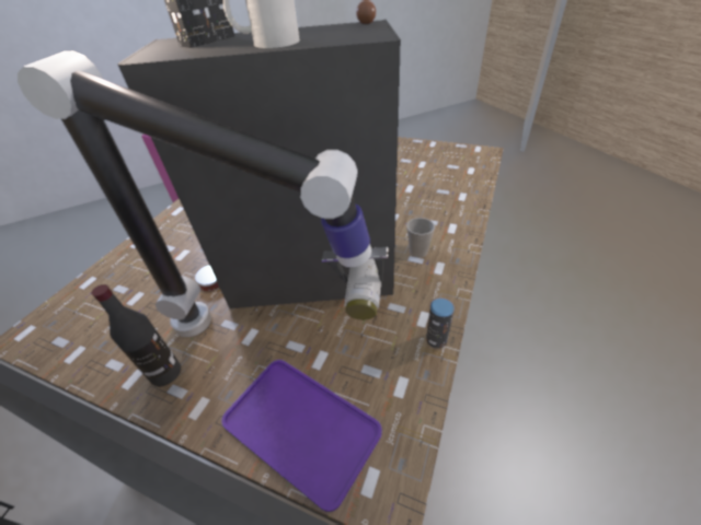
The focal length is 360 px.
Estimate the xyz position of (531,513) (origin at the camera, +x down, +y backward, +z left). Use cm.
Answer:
(96.8, -138.4, -69.8)

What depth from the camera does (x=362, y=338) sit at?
923 mm

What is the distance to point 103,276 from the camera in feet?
3.814

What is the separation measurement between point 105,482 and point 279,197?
1623mm

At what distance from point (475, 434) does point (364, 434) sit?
1.096m

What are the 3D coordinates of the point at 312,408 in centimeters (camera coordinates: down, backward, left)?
(32.2, -79.2, 8.3)

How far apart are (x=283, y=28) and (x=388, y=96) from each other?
209 mm

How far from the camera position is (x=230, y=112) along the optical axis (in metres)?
0.657

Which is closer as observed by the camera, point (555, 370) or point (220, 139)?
point (220, 139)

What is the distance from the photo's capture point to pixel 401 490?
2.197 feet

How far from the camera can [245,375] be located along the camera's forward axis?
34.08 inches

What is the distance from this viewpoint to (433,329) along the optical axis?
0.841 metres

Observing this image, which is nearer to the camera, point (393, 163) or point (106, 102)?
point (106, 102)

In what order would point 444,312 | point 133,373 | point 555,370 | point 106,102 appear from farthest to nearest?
point 555,370 > point 133,373 > point 444,312 > point 106,102

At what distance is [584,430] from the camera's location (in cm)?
159.2

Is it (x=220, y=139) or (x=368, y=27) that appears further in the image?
(x=368, y=27)

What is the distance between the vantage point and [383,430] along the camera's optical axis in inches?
29.58

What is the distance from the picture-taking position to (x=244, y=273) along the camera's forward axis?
935 mm

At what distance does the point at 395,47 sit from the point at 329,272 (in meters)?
0.537

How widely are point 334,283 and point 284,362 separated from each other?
24.4 centimetres

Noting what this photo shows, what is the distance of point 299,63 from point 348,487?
2.505 feet

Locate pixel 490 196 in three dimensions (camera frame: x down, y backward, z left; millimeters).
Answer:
(-249, -1354, -526)

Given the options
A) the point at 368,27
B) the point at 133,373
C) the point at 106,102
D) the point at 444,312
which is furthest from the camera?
the point at 133,373
